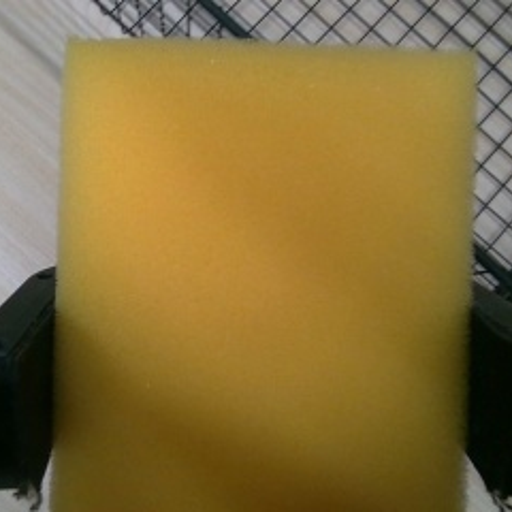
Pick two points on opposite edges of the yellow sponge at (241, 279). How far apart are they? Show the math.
Actual span ≈ 6.6 cm
Opposite edges: (58, 274), (467, 286)
Apparent span = √((467 − 58)² + (286 − 274)²) = 409 px
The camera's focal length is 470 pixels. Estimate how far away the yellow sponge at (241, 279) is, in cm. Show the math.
Distance = focal length × actual span ÷ apparent span = 470 × 6.6 ÷ 409 = 7.6 cm
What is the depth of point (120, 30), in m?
0.209
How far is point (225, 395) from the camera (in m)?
0.073
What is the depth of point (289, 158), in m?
0.072
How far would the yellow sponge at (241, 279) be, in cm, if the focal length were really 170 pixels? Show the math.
Distance = focal length × actual span ÷ apparent span = 170 × 6.6 ÷ 409 = 2.7 cm
